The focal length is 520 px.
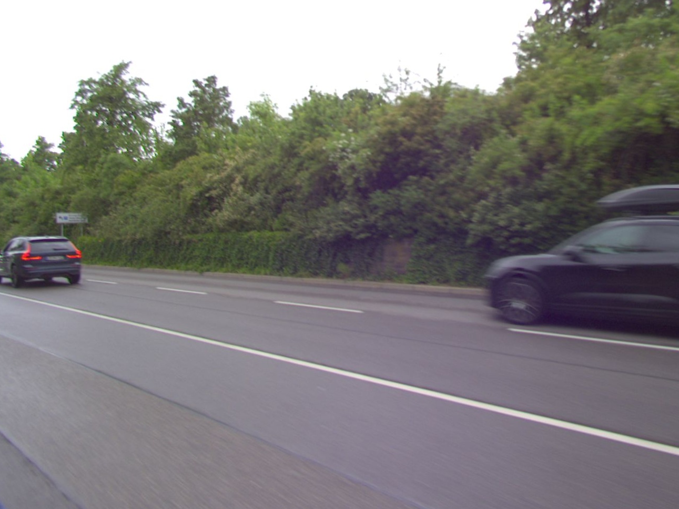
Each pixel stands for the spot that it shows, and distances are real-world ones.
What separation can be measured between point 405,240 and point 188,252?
12.1 metres

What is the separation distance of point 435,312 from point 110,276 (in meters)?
19.4

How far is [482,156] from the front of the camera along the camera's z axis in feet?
45.1

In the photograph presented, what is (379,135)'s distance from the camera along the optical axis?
50.0 feet

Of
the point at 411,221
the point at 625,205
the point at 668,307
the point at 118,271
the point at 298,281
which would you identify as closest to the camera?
the point at 668,307

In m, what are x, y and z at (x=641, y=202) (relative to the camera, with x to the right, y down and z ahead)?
(6.04, -1.01, 9.93)

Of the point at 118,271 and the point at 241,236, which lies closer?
the point at 241,236

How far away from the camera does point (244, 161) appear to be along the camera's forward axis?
22882 mm

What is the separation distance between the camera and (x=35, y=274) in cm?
1688

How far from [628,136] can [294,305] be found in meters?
7.95

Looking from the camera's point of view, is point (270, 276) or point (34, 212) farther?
point (34, 212)

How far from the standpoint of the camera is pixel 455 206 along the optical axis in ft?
42.8

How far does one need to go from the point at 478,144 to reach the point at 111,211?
27.7m

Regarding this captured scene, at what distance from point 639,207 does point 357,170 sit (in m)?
8.41

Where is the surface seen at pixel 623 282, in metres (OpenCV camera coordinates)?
(3.88, 0.38, 6.85)

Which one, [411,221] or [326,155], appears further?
[326,155]

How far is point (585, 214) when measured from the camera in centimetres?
1068

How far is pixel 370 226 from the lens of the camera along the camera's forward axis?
15.3 meters

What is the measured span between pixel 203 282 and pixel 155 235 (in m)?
7.11

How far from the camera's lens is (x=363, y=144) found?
16.2 metres

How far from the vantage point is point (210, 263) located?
21.9 metres

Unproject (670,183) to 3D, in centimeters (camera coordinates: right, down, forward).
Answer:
(688, -143, 1025)

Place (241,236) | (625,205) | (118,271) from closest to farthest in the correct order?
1. (625,205)
2. (241,236)
3. (118,271)
